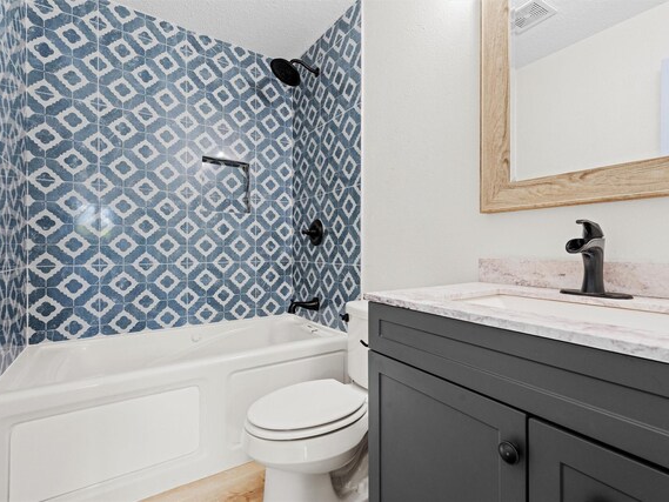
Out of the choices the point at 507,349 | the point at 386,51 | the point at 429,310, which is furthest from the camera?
the point at 386,51

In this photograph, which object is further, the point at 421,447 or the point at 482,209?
the point at 482,209

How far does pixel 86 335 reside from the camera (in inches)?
82.7

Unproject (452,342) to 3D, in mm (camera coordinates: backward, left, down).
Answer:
(-800, -268, 208)

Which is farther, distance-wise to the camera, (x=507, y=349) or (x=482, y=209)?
(x=482, y=209)

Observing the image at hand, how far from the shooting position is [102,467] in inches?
58.6

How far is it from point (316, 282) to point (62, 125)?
172 centimetres

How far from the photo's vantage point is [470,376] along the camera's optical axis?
753 millimetres

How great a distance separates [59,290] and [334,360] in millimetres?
1571

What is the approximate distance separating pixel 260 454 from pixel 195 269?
4.86 feet

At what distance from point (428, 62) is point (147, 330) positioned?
7.15 feet

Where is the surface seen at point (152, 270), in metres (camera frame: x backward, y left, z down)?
(-2.29, 1.13, 0.13)

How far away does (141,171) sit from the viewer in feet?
7.39

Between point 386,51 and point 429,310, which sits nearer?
point 429,310

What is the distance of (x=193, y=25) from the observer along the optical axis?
2332mm

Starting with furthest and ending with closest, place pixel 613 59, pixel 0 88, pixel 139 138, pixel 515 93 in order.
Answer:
pixel 139 138
pixel 0 88
pixel 515 93
pixel 613 59

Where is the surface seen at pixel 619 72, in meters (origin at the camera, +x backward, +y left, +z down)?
(-0.98, -0.81, -0.51)

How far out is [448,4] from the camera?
1495 millimetres

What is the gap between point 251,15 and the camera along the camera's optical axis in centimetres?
222

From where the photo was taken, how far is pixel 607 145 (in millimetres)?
1007

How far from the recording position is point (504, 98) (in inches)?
49.7

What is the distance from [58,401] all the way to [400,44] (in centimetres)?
216

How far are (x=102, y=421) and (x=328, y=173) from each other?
5.70 feet
